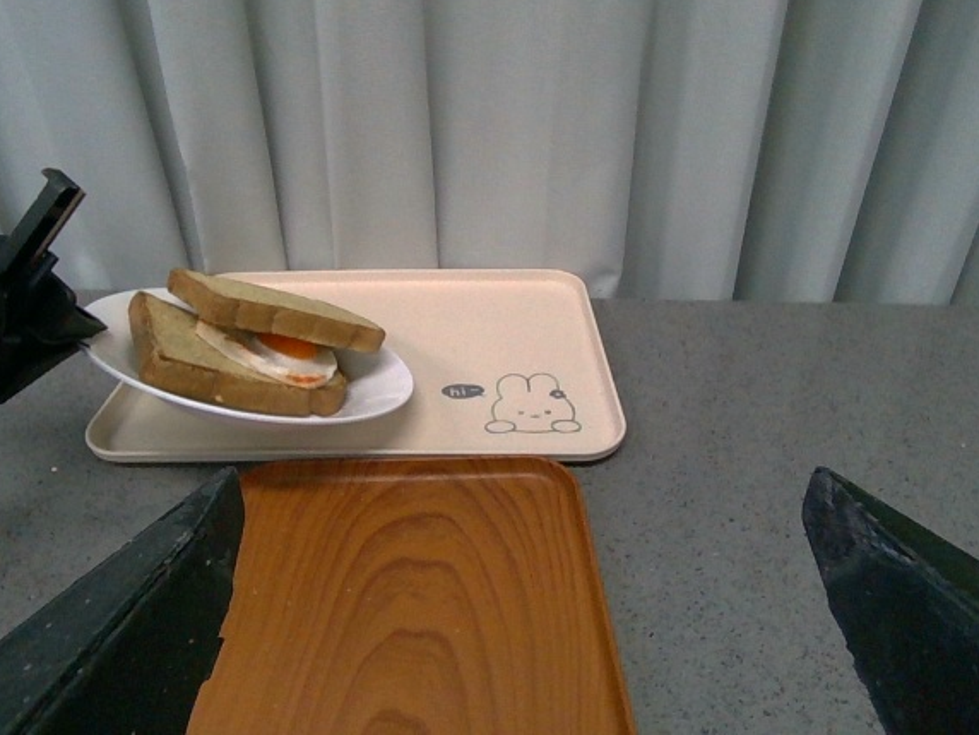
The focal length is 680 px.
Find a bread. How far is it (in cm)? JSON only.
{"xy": [235, 305], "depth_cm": 43.4}
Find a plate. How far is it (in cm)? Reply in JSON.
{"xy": [379, 388], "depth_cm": 50.1}
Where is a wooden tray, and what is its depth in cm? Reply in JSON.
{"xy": [421, 597], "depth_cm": 36.7}
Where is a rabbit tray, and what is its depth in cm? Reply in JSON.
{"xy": [500, 350], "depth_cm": 57.5}
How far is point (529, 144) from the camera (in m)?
0.60
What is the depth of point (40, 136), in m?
0.61
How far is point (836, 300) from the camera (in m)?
0.69
